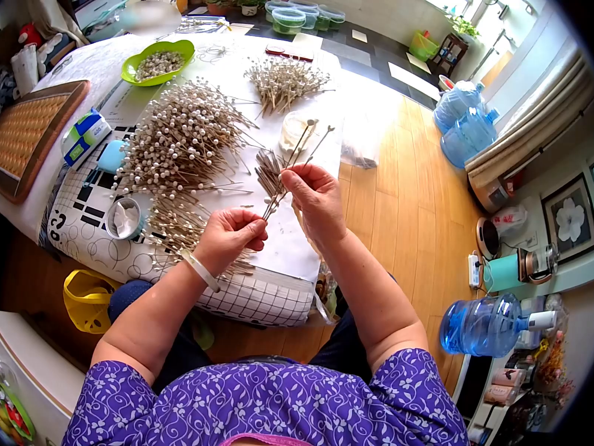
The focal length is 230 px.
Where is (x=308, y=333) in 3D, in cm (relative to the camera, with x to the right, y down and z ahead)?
(4.6, 38.9, 73.9)

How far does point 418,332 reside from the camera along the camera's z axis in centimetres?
28.2

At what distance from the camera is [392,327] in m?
0.289

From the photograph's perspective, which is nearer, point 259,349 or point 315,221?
point 315,221

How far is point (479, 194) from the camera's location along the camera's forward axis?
106.8 cm

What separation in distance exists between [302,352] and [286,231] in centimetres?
54.0

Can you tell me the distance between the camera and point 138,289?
295 millimetres

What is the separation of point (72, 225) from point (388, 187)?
1179 millimetres

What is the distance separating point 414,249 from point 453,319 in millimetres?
393

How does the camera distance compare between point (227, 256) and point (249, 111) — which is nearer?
point (227, 256)

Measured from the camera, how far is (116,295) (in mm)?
276

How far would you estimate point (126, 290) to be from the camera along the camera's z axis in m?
0.287

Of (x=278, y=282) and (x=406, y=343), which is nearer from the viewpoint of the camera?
(x=406, y=343)

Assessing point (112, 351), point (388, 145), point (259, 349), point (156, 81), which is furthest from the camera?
point (388, 145)

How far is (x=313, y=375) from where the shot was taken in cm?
23.8

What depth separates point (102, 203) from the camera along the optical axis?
356mm

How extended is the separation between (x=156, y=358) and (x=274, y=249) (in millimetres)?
277

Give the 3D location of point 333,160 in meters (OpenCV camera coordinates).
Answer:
(0.088, -0.145, 0.517)

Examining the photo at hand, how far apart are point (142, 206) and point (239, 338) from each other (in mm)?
551

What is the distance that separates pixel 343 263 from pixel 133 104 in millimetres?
663

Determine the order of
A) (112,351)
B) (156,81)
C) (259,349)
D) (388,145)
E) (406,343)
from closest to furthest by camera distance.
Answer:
(112,351) < (406,343) < (156,81) < (259,349) < (388,145)

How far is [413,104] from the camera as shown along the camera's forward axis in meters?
1.331

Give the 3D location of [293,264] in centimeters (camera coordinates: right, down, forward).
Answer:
(-0.5, 7.6, 41.7)
